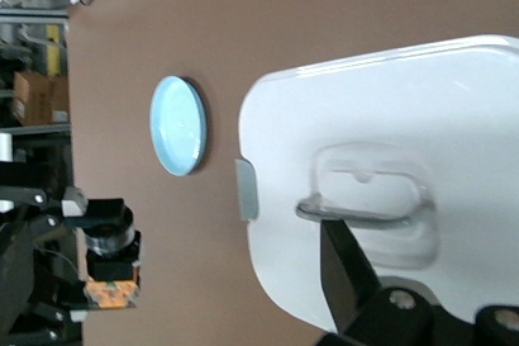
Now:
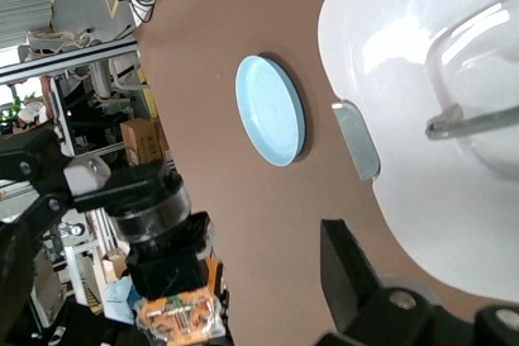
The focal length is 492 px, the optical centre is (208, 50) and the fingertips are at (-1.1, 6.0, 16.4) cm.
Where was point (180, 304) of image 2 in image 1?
[113, 285]
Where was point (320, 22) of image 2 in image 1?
[248, 98]
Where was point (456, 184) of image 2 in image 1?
[304, 245]
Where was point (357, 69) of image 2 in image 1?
[262, 142]
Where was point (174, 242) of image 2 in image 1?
[120, 254]
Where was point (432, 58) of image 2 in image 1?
[314, 158]
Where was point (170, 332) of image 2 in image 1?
[102, 299]
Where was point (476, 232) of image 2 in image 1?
[307, 279]
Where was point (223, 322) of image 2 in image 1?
[135, 298]
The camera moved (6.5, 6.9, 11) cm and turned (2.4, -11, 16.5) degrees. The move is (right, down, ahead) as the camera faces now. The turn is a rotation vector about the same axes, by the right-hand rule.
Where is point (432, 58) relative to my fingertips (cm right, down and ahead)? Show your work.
Same point in image 1: (314, 158)
Lens distortion: small
Without the rotation = (314, 158) rotated by (-2.4, 11, -16.5) degrees = (451, 136)
Disparity in y = 136 - 58 = 78 px
Pixels from centre = 136 - 50 = 86 px
Depth = (focal length * move down - pixels from centre * move ahead) / disparity = (492 * 6.9 - 86 * 11) / 78 = (3394.8 - 946) / 78 = 2448.8 / 78 = 31.4 cm
Right of the camera ≈ 14.4 cm
Down from the camera ≈ 0.6 cm
From the fingertips = (right, down, depth) - fingertips = (14.4, 0.6, 31.4) - (-1.1, 6.0, 16.4) = (15.5, -5.4, 15.0) cm
Between the fingers? no
